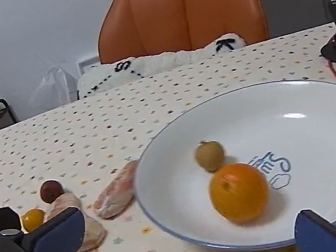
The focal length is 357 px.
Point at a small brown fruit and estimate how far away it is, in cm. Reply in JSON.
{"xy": [209, 156], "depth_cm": 30.9}
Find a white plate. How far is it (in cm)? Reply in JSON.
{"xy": [329, 108], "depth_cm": 30.9}
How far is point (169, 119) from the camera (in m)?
0.447
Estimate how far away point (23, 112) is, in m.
1.971
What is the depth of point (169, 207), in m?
0.274
